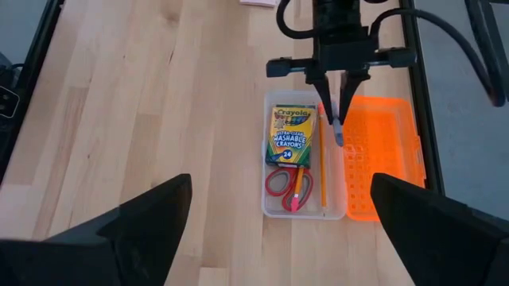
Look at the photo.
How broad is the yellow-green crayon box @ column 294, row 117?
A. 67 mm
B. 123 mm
A
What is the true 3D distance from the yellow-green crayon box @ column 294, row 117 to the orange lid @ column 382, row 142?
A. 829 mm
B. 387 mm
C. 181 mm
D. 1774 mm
C
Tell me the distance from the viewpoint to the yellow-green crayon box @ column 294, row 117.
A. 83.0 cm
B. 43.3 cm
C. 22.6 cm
B
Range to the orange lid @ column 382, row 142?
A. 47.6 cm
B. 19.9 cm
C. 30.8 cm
A
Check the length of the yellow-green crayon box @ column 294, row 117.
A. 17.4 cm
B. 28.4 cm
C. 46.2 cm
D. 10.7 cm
D
